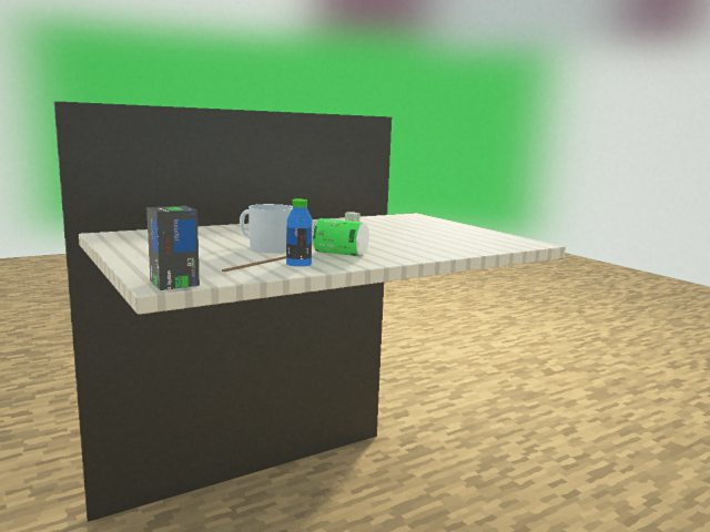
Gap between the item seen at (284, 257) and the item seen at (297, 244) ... 2.6 centimetres
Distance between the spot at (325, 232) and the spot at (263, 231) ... 13.4 centimetres
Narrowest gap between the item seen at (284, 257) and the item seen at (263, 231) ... 3.6 centimetres
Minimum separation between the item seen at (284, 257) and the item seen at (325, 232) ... 2.1 centimetres
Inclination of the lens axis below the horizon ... 13°
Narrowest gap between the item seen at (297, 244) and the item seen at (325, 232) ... 6.9 centimetres
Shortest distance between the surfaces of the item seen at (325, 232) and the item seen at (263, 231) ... 5.2 centimetres
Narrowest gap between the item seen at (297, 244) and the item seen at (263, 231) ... 8.2 centimetres
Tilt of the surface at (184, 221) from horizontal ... 90°
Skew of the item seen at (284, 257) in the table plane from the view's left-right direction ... 53°
